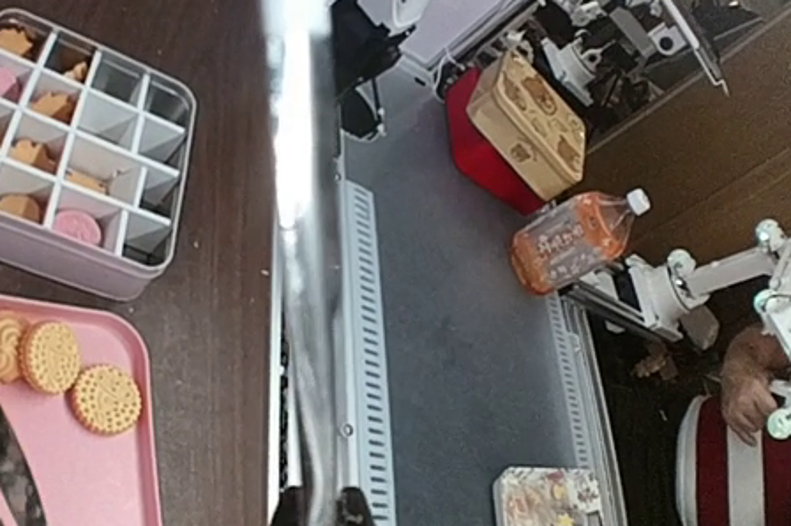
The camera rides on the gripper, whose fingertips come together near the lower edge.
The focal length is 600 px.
**Question:** Gripper tips nearest to the golden cookie located at column 106, row 399 or the tray located at column 126, row 136?
**Answer:** the golden cookie

